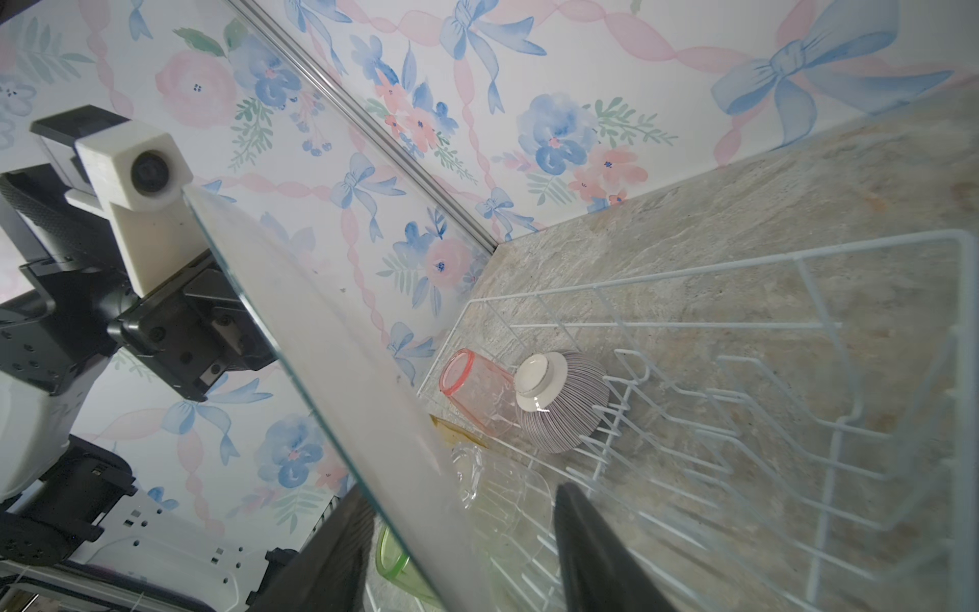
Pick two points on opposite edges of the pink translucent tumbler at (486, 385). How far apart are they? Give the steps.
True size: about 7.1 cm
Endpoints: (463, 413), (501, 368)
Apparent size = sqrt((501 - 463)^2 + (413 - 368)^2) = 59 px
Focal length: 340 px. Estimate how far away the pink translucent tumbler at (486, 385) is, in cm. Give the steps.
Distance from the camera = focal length * true size / apparent size = 340 * 7.1 / 59 = 40.9 cm
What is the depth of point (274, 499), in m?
0.751
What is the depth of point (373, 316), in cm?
85.6
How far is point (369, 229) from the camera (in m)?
0.859
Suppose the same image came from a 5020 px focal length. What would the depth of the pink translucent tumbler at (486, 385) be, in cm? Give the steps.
Distance from the camera = focal length * true size / apparent size = 5020 * 7.1 / 59 = 604.1 cm
